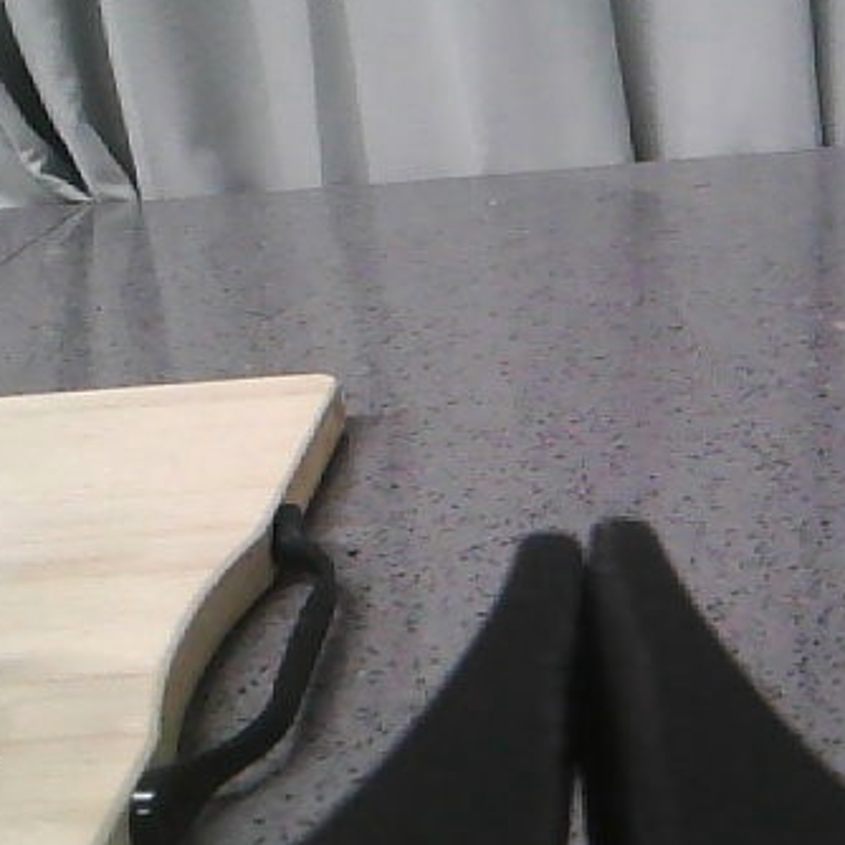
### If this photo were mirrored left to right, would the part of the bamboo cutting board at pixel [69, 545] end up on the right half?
yes

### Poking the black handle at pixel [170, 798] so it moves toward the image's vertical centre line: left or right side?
left

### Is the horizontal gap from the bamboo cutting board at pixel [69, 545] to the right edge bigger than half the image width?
yes

